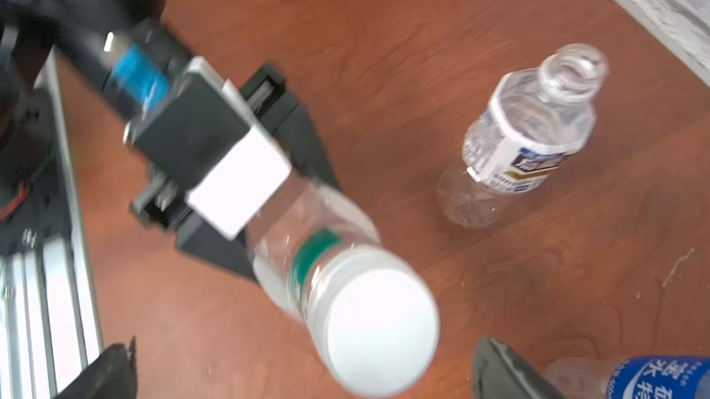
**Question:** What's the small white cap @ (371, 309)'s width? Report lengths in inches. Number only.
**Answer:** 1.5

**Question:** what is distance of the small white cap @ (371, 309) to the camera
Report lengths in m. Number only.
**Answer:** 0.114

